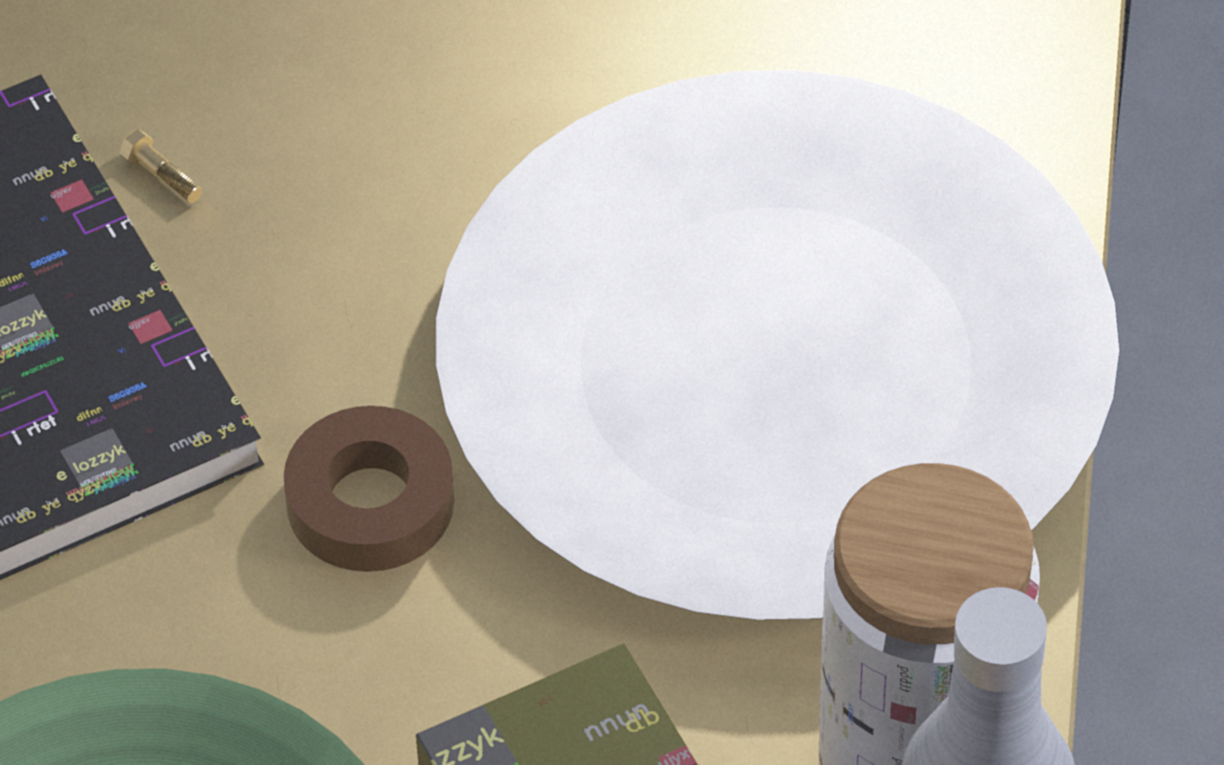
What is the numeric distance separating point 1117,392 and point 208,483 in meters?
1.087

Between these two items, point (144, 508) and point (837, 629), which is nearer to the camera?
point (837, 629)

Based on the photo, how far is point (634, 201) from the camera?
6.692ft

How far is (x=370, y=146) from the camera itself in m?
2.070

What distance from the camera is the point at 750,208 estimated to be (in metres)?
2.043

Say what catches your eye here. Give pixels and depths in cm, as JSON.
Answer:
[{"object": "jar", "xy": [908, 600], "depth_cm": 175.1}]

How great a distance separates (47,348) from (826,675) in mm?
366

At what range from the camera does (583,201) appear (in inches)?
80.12

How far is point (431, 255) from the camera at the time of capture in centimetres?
203.7

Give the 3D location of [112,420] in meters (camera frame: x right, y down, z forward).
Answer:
(-0.196, 0.015, 1.968)

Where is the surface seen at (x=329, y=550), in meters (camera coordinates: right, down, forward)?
(-0.109, 0.065, 1.941)

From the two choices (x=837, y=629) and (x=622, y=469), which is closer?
(x=837, y=629)

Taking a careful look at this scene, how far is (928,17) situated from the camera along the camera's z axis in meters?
2.106

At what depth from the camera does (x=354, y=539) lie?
1.933m

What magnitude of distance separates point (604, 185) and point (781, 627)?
0.217 m

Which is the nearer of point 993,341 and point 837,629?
point 837,629

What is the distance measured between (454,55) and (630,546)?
0.882 feet

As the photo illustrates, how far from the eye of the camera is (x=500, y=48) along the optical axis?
2100 mm
